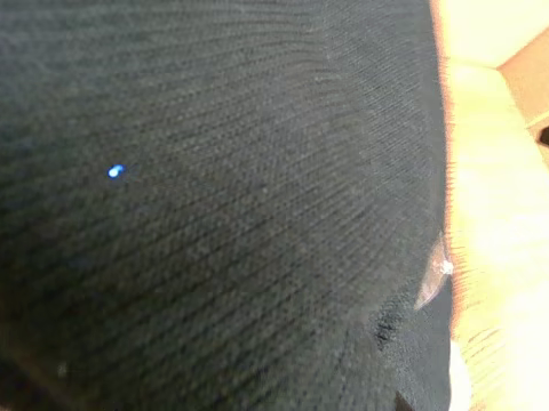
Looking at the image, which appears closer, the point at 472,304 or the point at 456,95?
the point at 472,304

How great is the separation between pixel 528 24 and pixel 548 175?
1.093 ft

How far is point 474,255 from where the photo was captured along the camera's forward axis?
598mm

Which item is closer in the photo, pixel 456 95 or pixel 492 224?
pixel 492 224

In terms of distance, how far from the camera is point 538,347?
0.587 meters

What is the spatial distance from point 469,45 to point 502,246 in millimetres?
442

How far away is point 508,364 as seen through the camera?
0.541m

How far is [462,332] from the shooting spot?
0.522 meters

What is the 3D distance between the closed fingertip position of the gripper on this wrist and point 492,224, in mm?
680

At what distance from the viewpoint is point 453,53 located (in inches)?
31.44

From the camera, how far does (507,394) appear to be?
51.9 centimetres

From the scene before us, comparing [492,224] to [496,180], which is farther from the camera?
[496,180]

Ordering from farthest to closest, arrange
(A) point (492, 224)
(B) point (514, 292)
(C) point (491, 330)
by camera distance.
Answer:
(A) point (492, 224) > (B) point (514, 292) > (C) point (491, 330)

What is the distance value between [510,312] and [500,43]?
590 millimetres

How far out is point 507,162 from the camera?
75.4 cm

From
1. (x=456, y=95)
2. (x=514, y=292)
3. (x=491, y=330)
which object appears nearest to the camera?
(x=491, y=330)

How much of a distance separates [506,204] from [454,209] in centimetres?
16.2

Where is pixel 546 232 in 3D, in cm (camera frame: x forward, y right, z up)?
(72.8, 55.2, -5.4)

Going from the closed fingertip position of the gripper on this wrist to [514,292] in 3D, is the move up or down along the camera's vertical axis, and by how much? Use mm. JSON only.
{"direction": "down", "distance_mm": 114}

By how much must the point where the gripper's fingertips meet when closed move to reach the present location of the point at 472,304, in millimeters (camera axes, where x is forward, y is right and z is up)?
(458, 301, -117)

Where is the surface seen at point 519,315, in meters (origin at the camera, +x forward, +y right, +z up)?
(0.594, 0.406, -0.183)

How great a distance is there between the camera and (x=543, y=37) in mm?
815

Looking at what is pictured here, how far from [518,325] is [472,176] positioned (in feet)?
0.882

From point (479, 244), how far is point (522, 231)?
14.8 cm

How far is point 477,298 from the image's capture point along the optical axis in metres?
0.562

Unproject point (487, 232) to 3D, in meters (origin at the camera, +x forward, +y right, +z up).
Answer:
(0.636, 0.375, -0.047)
